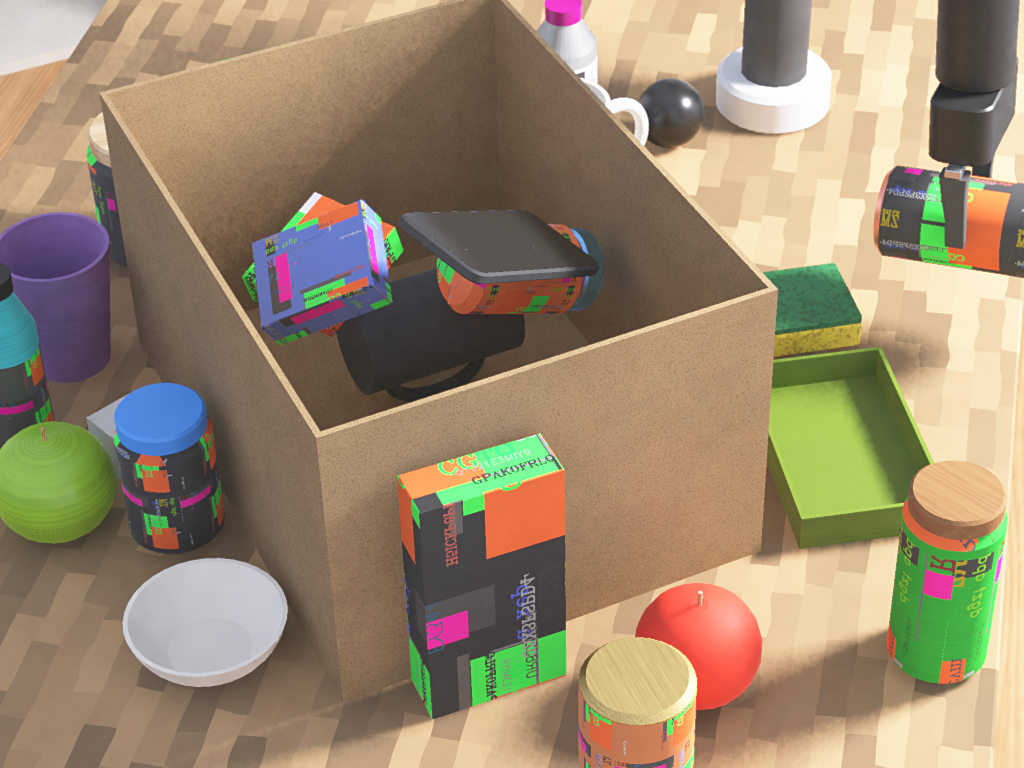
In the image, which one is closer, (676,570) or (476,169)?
(676,570)

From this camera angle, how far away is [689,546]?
1503 mm

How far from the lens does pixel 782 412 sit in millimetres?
1641

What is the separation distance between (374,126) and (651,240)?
0.264 m

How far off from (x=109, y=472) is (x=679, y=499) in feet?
1.249

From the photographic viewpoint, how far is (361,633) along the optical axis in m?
1.414

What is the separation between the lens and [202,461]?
1506mm

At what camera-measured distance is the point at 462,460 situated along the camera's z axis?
4.433 feet

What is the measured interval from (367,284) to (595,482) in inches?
7.99

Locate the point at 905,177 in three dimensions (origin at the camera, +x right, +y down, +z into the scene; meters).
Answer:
(0.279, -0.147, 1.643)

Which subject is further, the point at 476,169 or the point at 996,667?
the point at 476,169

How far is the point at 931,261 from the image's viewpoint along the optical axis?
1649 mm

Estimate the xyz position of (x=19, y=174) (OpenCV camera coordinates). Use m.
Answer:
(-0.403, -0.172, 1.895)

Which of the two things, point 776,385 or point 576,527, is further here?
point 776,385

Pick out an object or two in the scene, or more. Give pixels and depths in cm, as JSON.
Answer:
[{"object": "jar", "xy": [947, 571], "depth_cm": 137.5}]

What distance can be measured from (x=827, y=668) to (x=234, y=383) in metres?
0.415

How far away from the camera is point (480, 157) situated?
5.763ft

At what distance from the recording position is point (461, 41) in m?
1.685
